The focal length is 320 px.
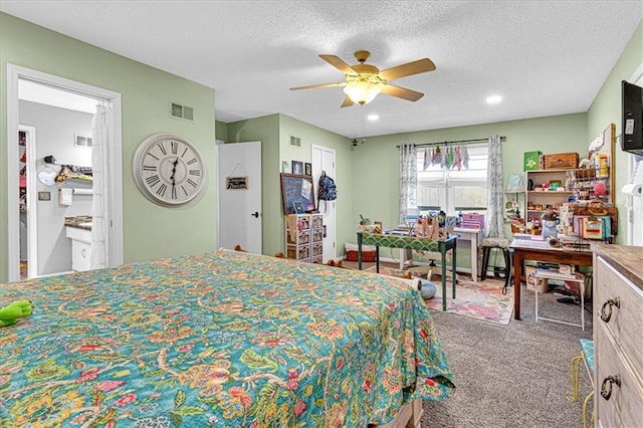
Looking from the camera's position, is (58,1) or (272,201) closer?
(58,1)

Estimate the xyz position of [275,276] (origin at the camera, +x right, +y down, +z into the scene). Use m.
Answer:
(-0.24, 0.33, 1.68)

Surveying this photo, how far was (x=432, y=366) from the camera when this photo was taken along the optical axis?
1.47m

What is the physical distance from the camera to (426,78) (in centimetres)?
332

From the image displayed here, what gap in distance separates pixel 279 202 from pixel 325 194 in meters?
1.04

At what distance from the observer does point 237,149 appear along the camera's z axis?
4953mm

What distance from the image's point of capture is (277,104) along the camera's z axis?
4.27m

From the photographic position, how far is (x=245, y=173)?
4914mm

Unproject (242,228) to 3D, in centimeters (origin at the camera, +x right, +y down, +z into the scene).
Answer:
(-124, 23, 498)

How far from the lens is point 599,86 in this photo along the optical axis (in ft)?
11.4

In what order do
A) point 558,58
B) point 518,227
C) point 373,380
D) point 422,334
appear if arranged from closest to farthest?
point 373,380
point 422,334
point 558,58
point 518,227

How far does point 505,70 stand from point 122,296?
12.0 ft

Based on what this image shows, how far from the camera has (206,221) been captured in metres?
3.68

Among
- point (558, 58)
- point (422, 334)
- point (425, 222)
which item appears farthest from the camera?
point (425, 222)

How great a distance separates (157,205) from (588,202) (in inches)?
174

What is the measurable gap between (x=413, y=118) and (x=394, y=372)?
4350 mm

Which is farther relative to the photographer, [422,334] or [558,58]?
[558,58]

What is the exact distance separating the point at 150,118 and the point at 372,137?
14.1ft

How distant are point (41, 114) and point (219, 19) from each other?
149 inches

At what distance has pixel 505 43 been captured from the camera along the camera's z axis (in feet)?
8.41

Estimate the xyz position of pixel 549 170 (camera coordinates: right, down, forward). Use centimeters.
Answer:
(321, -62, 445)

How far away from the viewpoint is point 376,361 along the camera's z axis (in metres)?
1.18

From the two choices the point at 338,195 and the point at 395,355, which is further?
the point at 338,195
